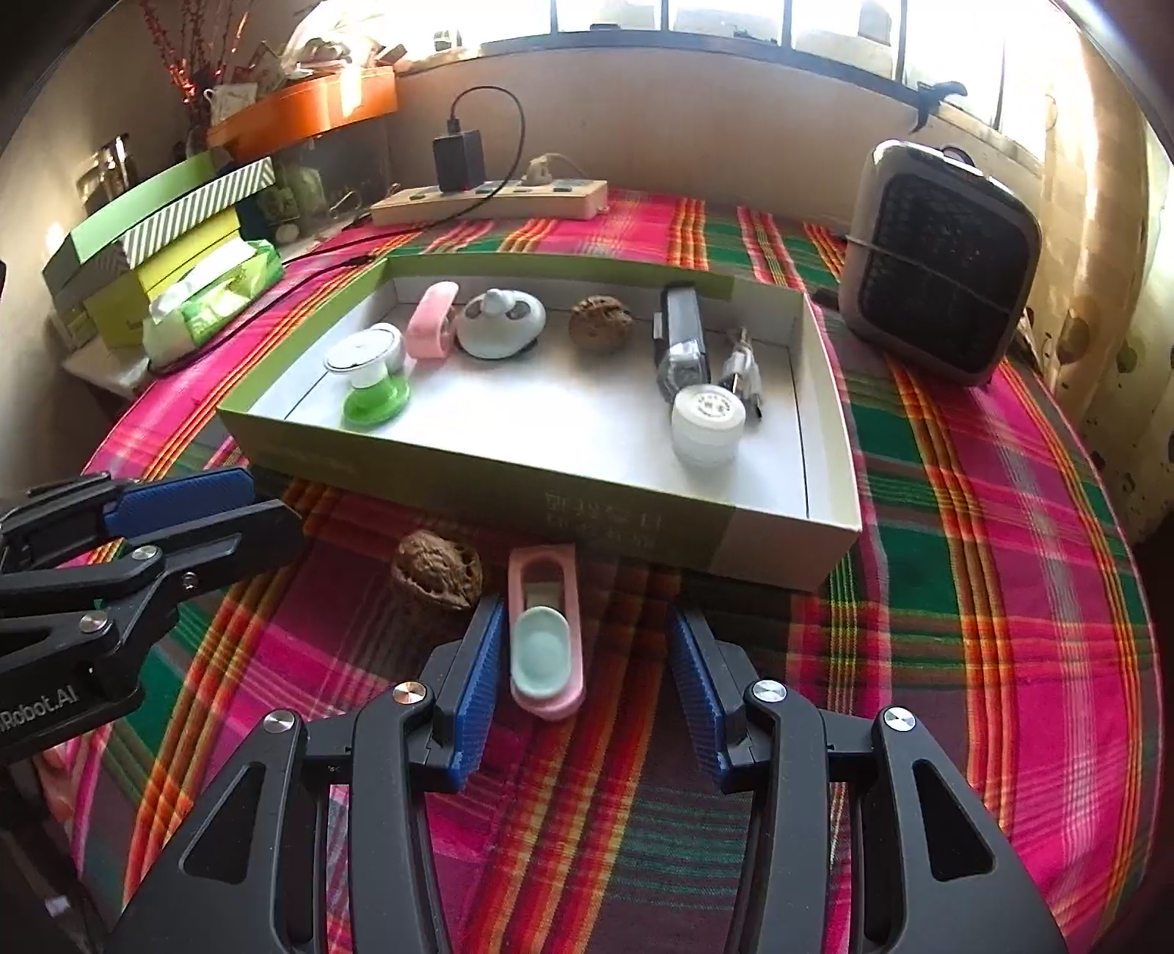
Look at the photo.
Q1. Would the white rounded gadget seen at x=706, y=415 lead if the power strip and the white rounded gadget got reeled in toward the camera together?
A1. yes

Q2. Making a collage where they overlap and the real depth order is kept, which of the white rounded gadget or the power strip goes in front?
A2. the white rounded gadget

Q3. Reading the picture as a north-up map, is the white rounded gadget further south than the power strip?
A3. yes

